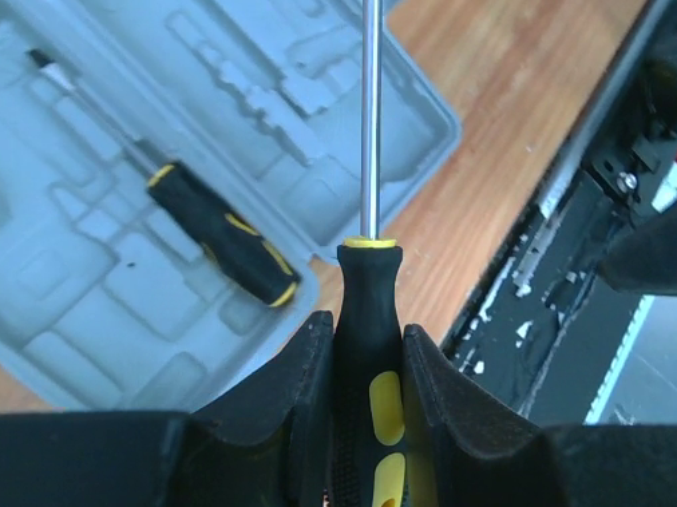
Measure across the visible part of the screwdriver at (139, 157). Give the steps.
Real size ≈ 16.0 cm
Endpoints: (27, 52), (291, 299)
Apparent size = sqrt((291 - 27)^2 + (299 - 52)^2) = 362 px
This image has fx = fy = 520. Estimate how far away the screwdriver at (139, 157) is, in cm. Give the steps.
Depth = focal length * real size / apparent size = 520 * 16.0 / 362 = 23.0 cm
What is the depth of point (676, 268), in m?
0.155
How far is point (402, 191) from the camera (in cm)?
29.3
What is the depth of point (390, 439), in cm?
13.5
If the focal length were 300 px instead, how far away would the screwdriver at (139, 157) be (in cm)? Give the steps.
Depth = focal length * real size / apparent size = 300 * 16.0 / 362 = 13.3 cm
